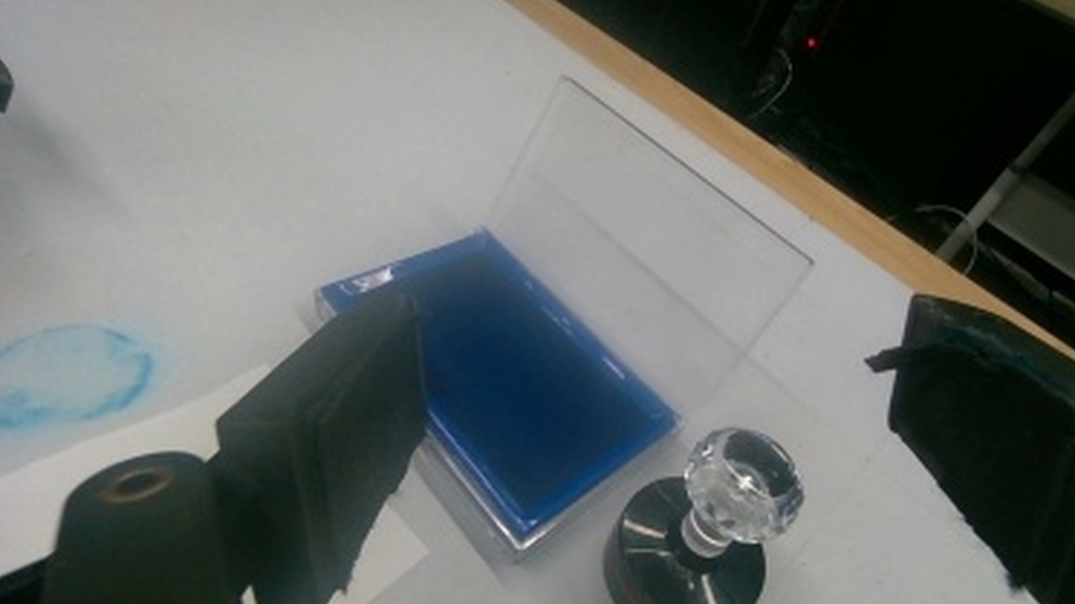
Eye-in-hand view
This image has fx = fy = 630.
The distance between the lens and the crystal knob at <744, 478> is 18.0 cm.
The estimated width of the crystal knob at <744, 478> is 3.2 cm.
